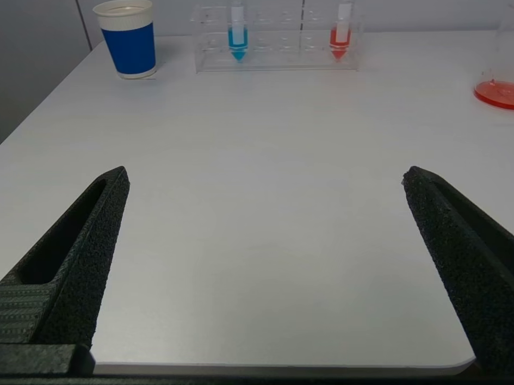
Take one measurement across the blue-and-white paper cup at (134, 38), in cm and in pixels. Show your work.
True span: about 6.7 cm
Edge pixels: (105, 40), (154, 37)
Span in pixels = sqrt((154 - 105)^2 + (40 - 37)^2) = 49 px
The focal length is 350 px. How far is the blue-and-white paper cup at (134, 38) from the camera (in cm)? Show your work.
Distance from the camera = focal length * true span / span in pixels = 350 * 6.7 / 49 = 47.9 cm
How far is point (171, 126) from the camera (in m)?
0.406
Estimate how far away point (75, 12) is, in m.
0.648
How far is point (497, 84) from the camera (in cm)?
41.6
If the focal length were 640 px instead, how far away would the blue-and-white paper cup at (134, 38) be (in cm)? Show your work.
Distance from the camera = focal length * true span / span in pixels = 640 * 6.7 / 49 = 87.5 cm
